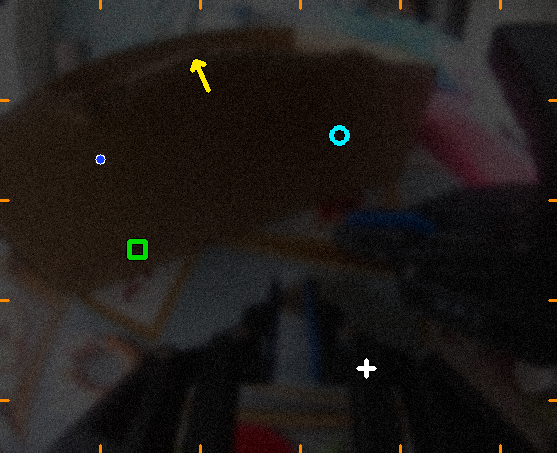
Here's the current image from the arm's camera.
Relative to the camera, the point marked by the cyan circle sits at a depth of 0.14 m.
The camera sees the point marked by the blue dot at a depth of 0.08 m.
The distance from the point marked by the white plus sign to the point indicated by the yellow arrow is 0.12 m.
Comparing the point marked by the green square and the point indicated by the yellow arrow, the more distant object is the point marked by the green square.
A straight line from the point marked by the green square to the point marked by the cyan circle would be 0.13 m long.
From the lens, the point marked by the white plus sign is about 0.06 m away.
